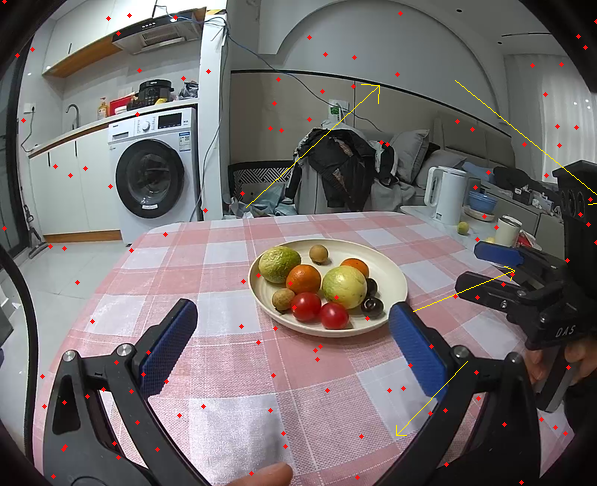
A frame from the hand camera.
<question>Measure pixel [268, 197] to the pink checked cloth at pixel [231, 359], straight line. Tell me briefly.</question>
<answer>Approximately 1.92 m.</answer>
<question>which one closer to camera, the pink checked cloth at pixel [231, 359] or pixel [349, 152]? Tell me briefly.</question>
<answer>The pink checked cloth at pixel [231, 359] sits closer.</answer>
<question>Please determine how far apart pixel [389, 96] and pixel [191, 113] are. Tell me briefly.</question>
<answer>Roughly 1.96 m in a straight line.</answer>
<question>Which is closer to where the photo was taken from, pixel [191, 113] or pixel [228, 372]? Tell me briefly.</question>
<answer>Pixel [228, 372] is nearer the lens.</answer>
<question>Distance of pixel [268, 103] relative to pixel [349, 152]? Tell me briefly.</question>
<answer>It's about 1.06 m.</answer>
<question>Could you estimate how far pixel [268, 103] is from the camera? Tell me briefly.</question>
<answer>I'd say 1.88 m.</answer>
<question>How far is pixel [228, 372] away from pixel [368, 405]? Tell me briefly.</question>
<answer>Estimated: 0.14 m.</answer>
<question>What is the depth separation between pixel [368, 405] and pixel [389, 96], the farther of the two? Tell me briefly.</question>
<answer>Pixel [389, 96] is 1.80 m farther back.</answer>
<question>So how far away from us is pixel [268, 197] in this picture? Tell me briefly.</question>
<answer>Close to 2.07 m.</answer>
